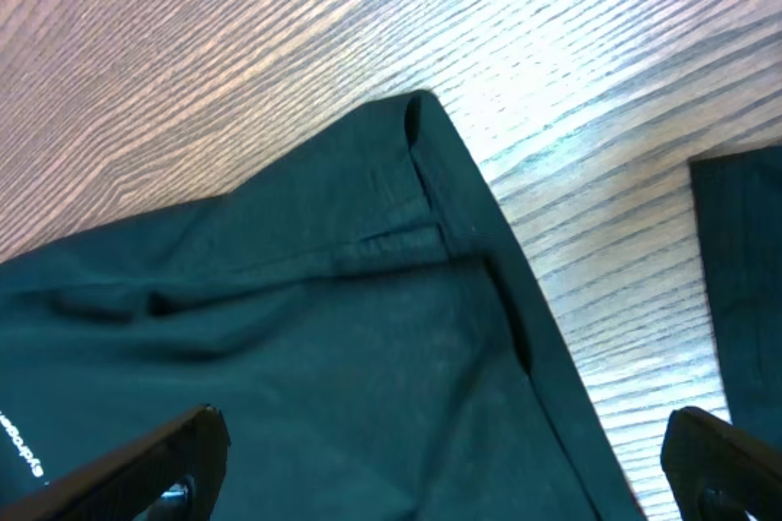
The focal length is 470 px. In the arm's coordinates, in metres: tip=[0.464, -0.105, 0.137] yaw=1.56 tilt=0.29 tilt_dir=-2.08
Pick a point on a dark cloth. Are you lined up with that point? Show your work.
Dark cloth: pixel (319, 301)
Where the gripper would land: (521, 251)
Offset right in the picture ≈ -0.110 m
Offset up in the picture ≈ -0.037 m
Picture right, in the arm's axes = (cos(yaw), sin(yaw)) = (cos(1.56), sin(1.56)) = (0.011, 1.000)
Picture up, in the arm's axes = (-sin(yaw), cos(yaw)) = (-1.000, 0.011)
Move = offset right × picture right + offset up × picture up = -0.110 × (0.011, 1.000) + (-0.037) × (-1.000, 0.011) = (0.036, -0.110) m
Goal = tip + move = (0.464, -0.105) + (0.036, -0.110) = (0.500, -0.215) m
Length of the move = √(0.036² + (-0.110)²) = 0.116 m
Lined up (within 0.02 m)? 0.116 ≥ 0.02, so no
